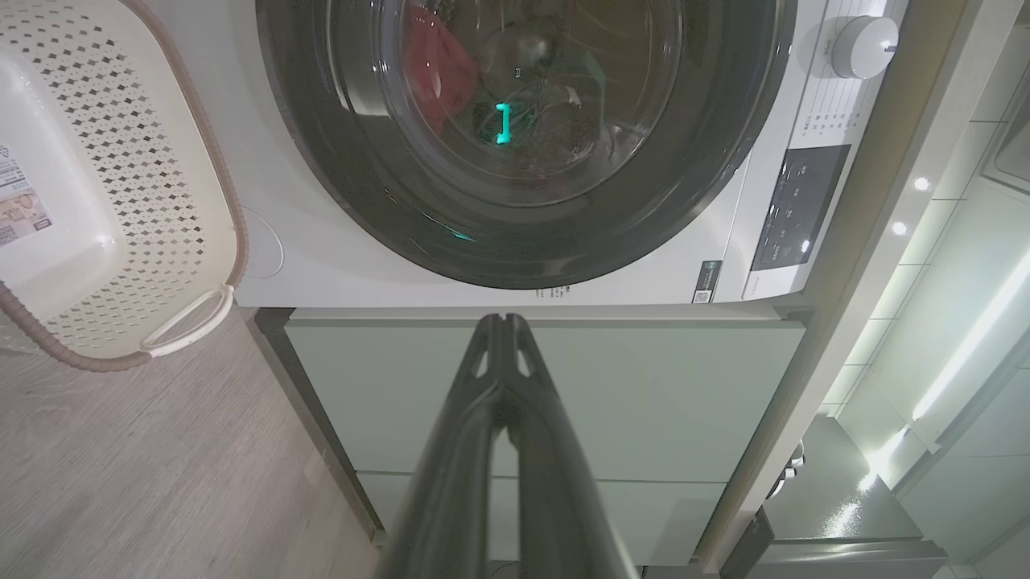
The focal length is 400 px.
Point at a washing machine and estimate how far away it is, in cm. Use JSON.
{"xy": [537, 151], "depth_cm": 44.5}
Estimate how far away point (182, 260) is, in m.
0.442
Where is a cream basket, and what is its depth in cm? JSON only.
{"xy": [123, 236], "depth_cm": 43.3}
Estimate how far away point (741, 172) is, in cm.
43.2
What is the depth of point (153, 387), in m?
0.484
